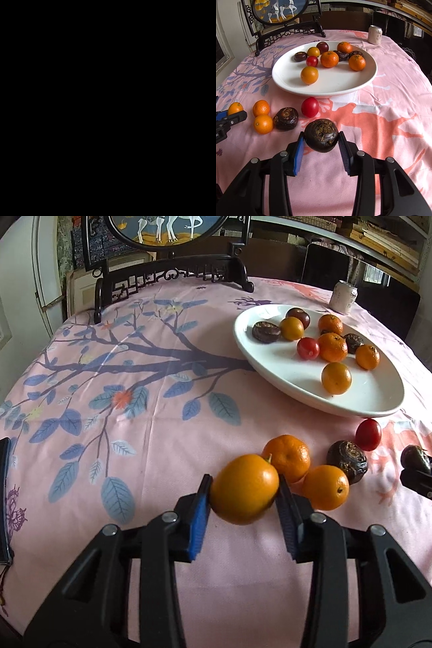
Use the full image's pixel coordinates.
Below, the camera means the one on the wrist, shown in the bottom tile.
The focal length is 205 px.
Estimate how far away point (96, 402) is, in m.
0.184
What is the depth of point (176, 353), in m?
0.242
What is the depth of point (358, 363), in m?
0.269
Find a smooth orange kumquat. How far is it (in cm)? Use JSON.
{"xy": [245, 489], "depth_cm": 9.5}
